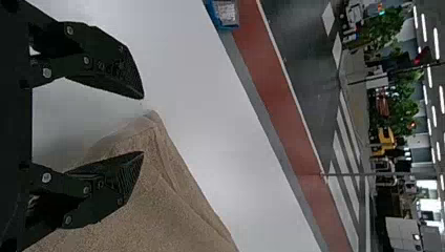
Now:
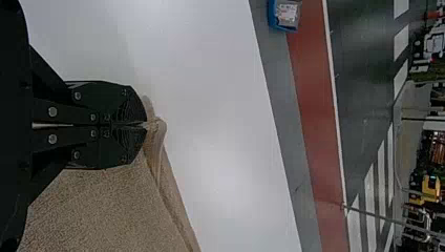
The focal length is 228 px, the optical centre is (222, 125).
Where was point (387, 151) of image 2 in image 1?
[344, 115]
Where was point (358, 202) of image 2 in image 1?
[333, 167]
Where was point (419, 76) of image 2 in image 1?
[351, 44]
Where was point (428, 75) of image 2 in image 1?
[358, 41]
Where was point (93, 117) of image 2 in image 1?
moved
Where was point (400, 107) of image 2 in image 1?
[344, 74]
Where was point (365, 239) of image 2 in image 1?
[348, 199]
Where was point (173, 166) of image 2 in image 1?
[188, 162]
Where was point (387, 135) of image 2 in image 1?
[340, 101]
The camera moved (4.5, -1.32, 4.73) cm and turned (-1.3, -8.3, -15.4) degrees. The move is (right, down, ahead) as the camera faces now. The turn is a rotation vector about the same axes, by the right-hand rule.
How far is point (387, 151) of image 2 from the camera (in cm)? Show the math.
Same point in image 1: (344, 115)
Lens distortion: small
Corrected for the turn = (344, 115) rotated by (1.3, 8.3, 15.4) degrees = (389, 149)
Parallax in x = 389 - 387 = 2 px, too small to triangulate
Depth by eye ≈ 524.5 cm
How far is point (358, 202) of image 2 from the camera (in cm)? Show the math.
Same point in image 1: (333, 167)
Lens distortion: small
Corrected for the turn = (333, 167) rotated by (1.3, 8.3, 15.4) degrees = (360, 200)
Parallax in x = 360 - 358 = 2 px, too small to triangulate
Depth by eye ≈ 381.3 cm
